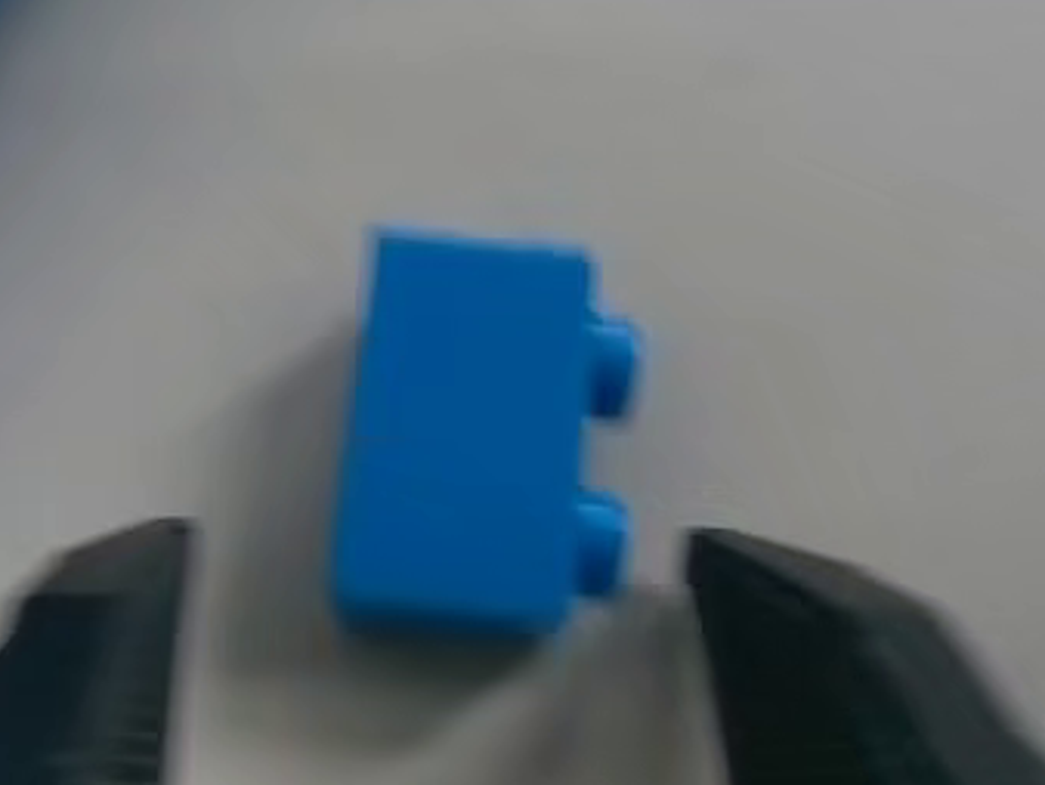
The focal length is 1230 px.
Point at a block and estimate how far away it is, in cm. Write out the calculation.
Location: (468, 440)
Endpoints: (472, 634), (504, 243)
Apparent size = sqrt((504 - 472)**2 + (634 - 243)**2) = 392 px
Actual size ~ 3.3 cm
Depth = focal length * actual size / apparent size = 1230 * 3.3 / 392 = 10.4 cm
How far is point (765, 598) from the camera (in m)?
0.094
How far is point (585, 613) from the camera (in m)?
0.109
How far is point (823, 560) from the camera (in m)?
0.098
